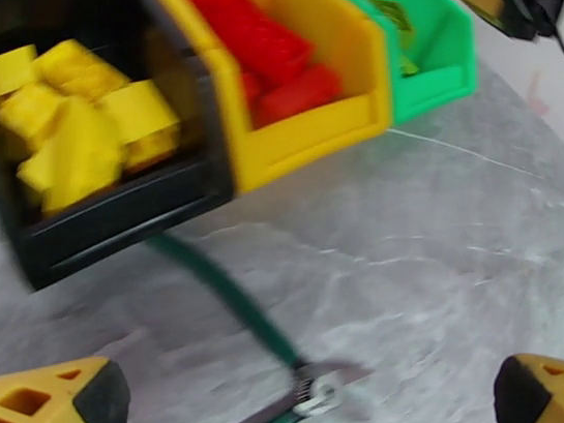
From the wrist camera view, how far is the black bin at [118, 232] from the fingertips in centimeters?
around 13.5 cm
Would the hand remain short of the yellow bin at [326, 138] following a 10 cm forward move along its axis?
yes
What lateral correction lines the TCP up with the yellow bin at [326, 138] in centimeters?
0.6 cm to the right
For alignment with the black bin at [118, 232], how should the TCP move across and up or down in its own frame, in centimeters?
9.2 cm to the left, then 2.5 cm down
